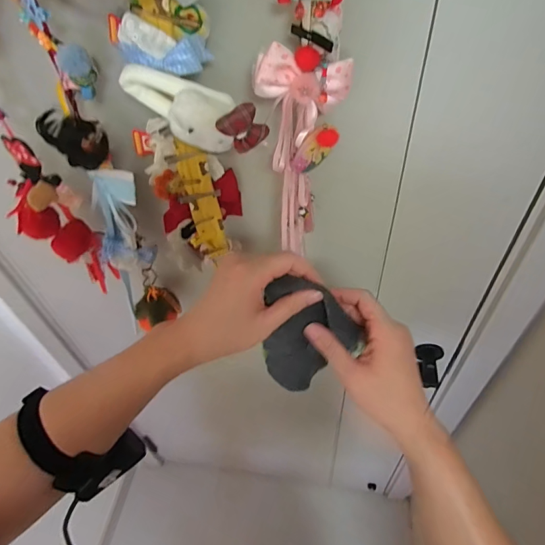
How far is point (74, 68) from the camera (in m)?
0.359
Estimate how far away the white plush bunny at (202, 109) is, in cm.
37.7
